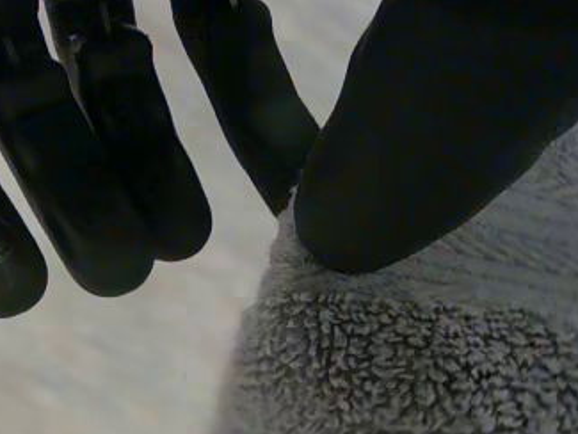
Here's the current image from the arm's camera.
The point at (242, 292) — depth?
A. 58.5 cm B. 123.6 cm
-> A
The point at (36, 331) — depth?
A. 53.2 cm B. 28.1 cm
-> A
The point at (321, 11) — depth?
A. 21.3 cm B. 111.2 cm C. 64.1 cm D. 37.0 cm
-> C
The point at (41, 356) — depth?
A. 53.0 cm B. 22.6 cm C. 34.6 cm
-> A
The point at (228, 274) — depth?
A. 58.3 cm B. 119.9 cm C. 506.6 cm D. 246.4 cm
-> A
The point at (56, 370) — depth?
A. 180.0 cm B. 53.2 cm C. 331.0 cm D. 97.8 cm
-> B
